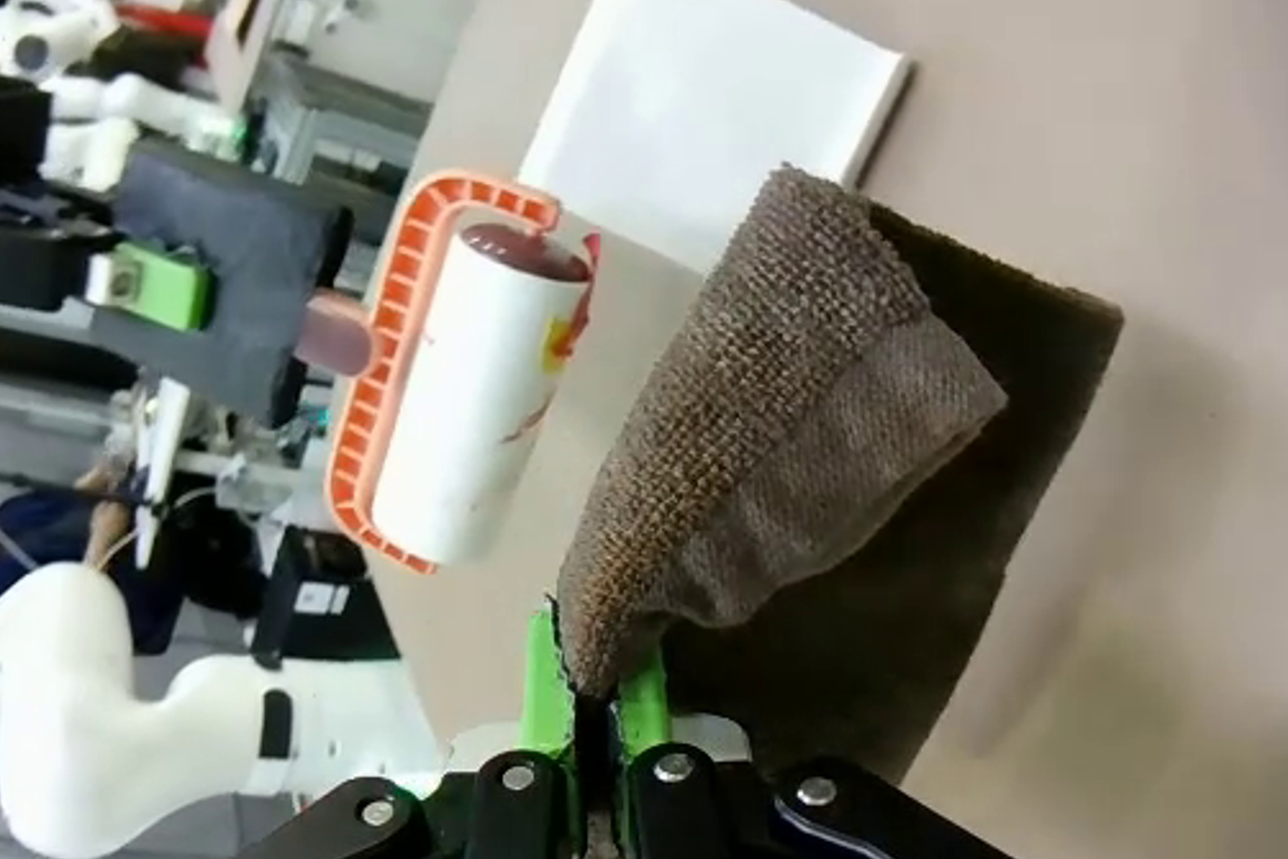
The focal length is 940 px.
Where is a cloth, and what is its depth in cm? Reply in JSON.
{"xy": [812, 393], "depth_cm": 11.6}
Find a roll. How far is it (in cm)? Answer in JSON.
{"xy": [504, 319], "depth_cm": 27.4}
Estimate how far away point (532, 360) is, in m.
0.283
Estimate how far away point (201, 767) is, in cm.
61.3
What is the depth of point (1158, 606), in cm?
20.5
